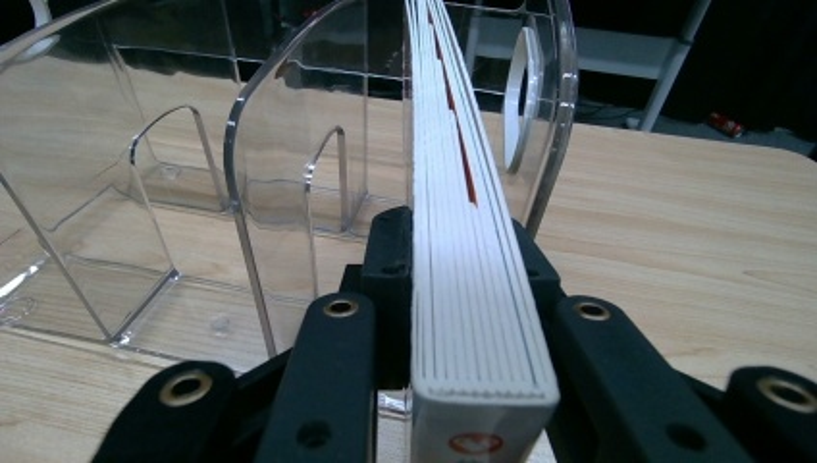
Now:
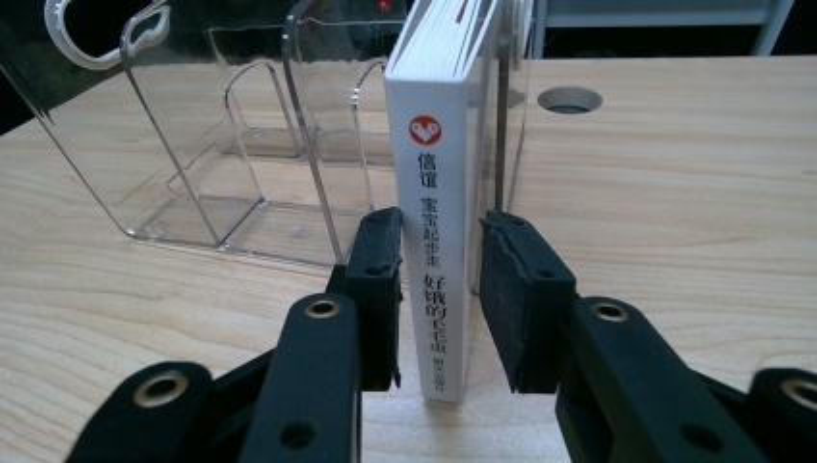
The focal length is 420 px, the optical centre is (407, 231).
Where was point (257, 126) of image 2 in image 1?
[169, 161]
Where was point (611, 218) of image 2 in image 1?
hidden
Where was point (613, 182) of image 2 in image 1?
[575, 271]
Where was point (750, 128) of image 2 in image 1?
[692, 216]
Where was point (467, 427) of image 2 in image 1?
out of view
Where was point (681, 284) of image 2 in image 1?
hidden
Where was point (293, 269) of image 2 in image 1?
hidden
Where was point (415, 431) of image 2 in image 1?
out of view
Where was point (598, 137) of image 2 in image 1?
[555, 214]
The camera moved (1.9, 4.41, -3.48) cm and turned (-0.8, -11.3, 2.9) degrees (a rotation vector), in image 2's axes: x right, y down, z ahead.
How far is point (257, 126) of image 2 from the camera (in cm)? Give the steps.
In image 1: (169, 161)
Lens distortion: small
Without the rotation = (169, 161) rotated by (0.8, 11.3, -2.9) degrees = (265, 170)
Disparity in y = 170 - 126 = 44 px
Pixels from centre = 170 - 231 = -61 px
Depth = (focal length × move down - pixels from centre × move ahead) / disparity = (420 × 4.41 - (-61) × (-3.48)) / 44 = (1852.2 - 212.28) / 44 = 1639.92 / 44 = 37.3 cm
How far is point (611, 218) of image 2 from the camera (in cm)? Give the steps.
In image 1: hidden, so can't triangulate
Depth by eye ≈ 23.2 cm
